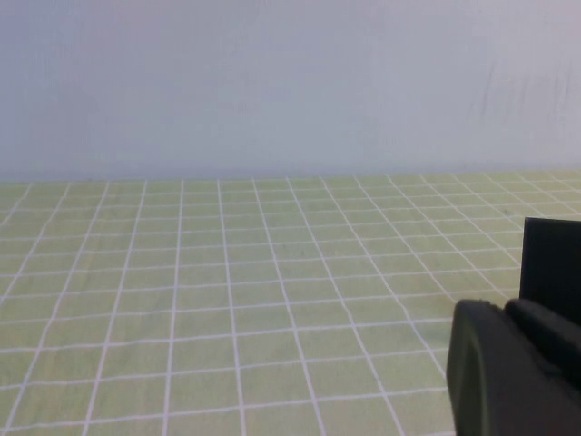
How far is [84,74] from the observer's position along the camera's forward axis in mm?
711

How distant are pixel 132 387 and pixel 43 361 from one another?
0.079m

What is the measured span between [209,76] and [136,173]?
174 millimetres

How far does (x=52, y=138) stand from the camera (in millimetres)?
744

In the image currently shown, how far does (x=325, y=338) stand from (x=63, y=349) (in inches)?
8.02

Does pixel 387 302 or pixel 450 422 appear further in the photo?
pixel 387 302

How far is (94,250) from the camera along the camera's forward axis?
583 mm

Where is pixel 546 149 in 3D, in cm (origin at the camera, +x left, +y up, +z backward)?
(-39.1, 11.4, -83.2)

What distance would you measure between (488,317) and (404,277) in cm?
43.3

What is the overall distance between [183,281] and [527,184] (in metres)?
0.519

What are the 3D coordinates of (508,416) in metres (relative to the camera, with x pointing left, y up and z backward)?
(-0.030, -0.026, -0.075)

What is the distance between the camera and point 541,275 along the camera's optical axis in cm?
40.8

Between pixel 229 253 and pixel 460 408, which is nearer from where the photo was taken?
pixel 460 408

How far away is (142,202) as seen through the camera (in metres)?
0.713

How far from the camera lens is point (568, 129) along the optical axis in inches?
32.34

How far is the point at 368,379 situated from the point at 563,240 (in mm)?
177

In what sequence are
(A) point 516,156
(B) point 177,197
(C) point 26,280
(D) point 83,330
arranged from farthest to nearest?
(A) point 516,156 → (B) point 177,197 → (C) point 26,280 → (D) point 83,330

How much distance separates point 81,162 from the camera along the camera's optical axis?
30.08 inches

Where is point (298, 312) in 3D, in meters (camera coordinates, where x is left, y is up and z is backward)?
(-0.010, -0.075, -0.475)

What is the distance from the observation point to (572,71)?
781 mm

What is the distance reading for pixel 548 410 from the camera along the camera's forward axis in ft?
0.251

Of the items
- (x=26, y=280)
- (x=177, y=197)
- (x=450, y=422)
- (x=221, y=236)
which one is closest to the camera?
(x=450, y=422)

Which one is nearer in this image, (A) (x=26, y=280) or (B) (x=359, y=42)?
(A) (x=26, y=280)
